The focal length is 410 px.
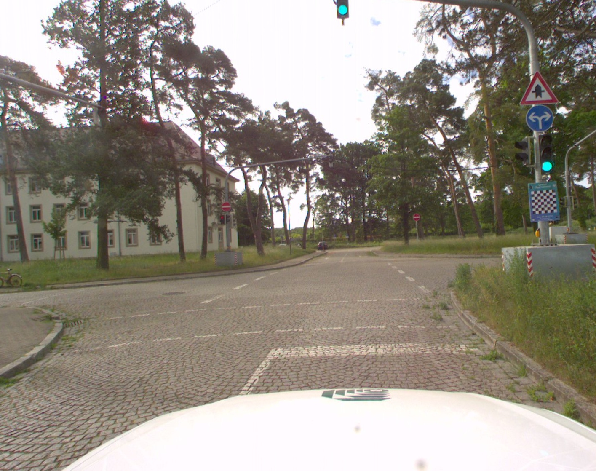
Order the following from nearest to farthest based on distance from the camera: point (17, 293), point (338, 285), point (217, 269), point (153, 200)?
point (338, 285)
point (17, 293)
point (153, 200)
point (217, 269)

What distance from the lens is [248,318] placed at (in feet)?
28.0

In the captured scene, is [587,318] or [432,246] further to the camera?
[432,246]

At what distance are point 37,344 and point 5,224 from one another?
56450mm

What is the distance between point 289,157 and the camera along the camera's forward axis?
3163 centimetres

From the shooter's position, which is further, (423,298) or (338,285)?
(338,285)

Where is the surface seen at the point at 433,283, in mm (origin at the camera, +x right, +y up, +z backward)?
(4289, -1483, -12345)

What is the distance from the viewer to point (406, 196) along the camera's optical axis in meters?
35.2

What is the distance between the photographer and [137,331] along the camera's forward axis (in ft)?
28.4

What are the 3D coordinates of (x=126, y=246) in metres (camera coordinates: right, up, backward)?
(-20.26, -1.27, -52.79)

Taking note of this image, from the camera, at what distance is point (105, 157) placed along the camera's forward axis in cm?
2494

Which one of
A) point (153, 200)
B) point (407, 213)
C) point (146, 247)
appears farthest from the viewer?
point (146, 247)

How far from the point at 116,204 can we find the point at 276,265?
10.6 meters

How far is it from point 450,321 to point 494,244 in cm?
2293

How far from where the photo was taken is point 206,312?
32.7ft

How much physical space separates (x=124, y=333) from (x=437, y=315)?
6200 mm

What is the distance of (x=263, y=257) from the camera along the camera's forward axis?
32.4 m

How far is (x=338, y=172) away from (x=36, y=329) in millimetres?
45221

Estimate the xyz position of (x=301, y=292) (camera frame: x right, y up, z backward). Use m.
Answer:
(0.19, -1.66, -12.21)

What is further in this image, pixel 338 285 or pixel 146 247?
pixel 146 247

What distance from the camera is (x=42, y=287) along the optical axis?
20.5m

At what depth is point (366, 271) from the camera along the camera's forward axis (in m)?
18.2

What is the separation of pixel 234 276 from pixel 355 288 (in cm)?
1003
